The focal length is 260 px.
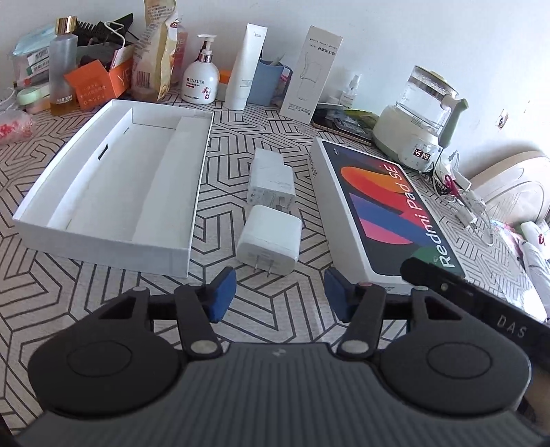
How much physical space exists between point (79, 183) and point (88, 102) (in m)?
0.248

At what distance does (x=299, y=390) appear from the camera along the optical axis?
4.6cm

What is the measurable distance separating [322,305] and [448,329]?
0.555 ft

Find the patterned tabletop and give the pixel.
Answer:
(102, 285)

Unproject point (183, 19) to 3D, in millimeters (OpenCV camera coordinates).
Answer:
(-216, -441, 431)

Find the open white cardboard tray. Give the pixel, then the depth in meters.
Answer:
[113,192], 0.233 meters

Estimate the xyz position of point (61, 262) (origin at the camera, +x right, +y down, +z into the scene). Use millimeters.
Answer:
(-187, 43, 159)

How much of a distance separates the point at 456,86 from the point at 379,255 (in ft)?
2.536

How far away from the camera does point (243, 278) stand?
0.714 ft

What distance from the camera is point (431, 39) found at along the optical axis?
1.678 feet

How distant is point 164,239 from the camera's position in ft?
0.595

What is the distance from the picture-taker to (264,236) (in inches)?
8.63

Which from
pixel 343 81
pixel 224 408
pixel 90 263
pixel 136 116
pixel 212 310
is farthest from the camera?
pixel 343 81

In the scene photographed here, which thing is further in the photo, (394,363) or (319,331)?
(319,331)

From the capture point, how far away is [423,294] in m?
0.087

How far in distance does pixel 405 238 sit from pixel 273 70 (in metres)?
0.436

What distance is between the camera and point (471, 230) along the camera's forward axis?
449 millimetres

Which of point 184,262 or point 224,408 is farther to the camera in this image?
point 184,262

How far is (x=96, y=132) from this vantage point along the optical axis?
0.824 ft
